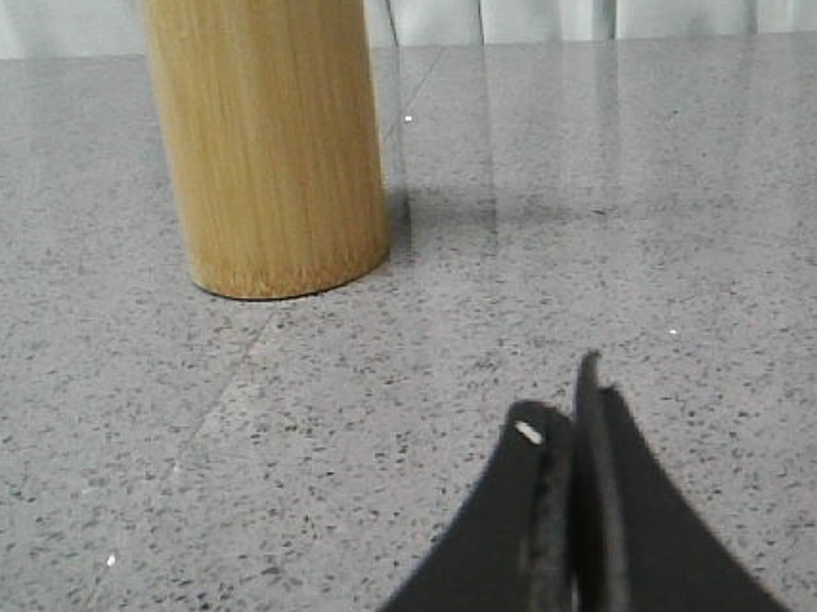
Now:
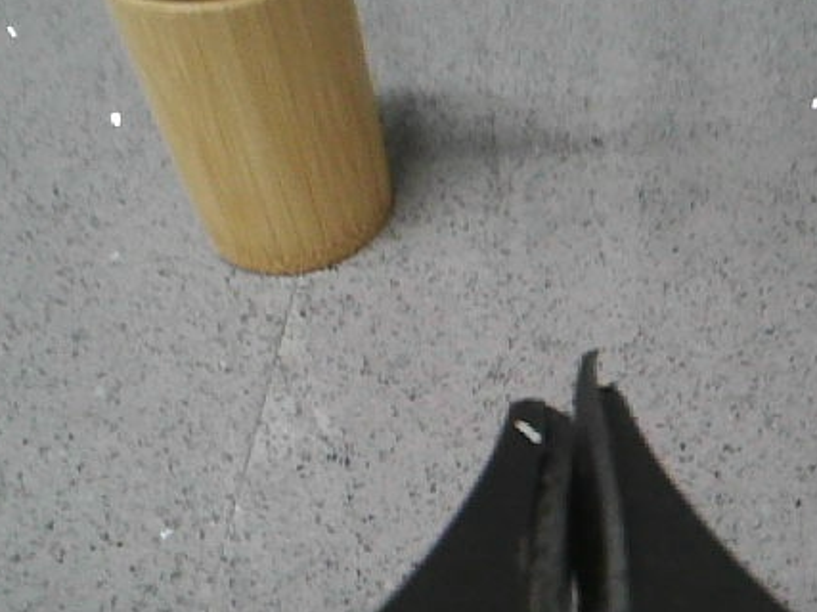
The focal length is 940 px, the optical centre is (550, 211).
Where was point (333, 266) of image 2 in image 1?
[319, 294]
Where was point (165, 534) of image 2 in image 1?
[87, 491]
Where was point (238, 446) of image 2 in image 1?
[188, 421]
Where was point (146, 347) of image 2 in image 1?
[107, 351]
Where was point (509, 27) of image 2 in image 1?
[516, 149]
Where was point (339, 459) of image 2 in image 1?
[300, 429]
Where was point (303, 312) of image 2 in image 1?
[281, 325]
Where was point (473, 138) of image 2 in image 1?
[474, 212]
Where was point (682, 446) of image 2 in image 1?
[690, 414]
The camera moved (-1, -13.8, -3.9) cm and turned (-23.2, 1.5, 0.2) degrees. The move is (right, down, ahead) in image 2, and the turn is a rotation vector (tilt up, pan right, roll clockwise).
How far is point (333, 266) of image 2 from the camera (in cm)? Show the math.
In image 1: (319, 294)
Lens distortion: small
Without the rotation = (319, 294) rotated by (23.2, -1.5, -0.2) degrees = (280, -97)
Parallax in y = -97 − 266 = -363 px
Pixels from centre = -97 − 211 = -308 px
Depth = (focal length × move down − pixels from centre × move ahead) ÷ parallax = (940 × (-13.8) − (-308) × (-3.9)) ÷ (-363) = (-12972 − 1201.2) ÷ (-363) = -14173.2 ÷ (-363) = 39.0 cm
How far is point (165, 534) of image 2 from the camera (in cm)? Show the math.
In image 1: (87, 491)
Lens distortion: small
Without the rotation = (87, 491) rotated by (23.2, -1.5, -0.2) degrees = (73, 105)
Parallax in y = 105 − 534 = -429 px
Pixels from centre = 105 − 211 = -106 px
Depth = (focal length × move down − pixels from centre × move ahead) ÷ parallax = (940 × (-13.8) − (-106) × (-3.9)) ÷ (-429) = (-12972 − 413.4) ÷ (-429) = -13385.4 ÷ (-429) = 31.2 cm
